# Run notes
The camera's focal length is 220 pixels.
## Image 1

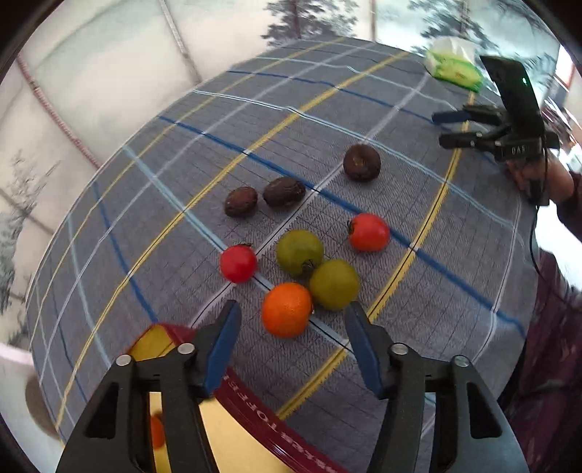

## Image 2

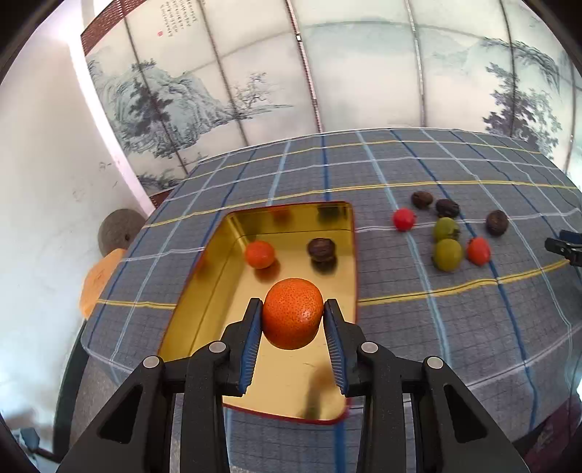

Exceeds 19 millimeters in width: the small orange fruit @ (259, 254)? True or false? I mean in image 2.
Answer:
True.
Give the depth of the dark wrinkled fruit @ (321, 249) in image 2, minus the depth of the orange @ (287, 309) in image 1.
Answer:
113 millimeters.
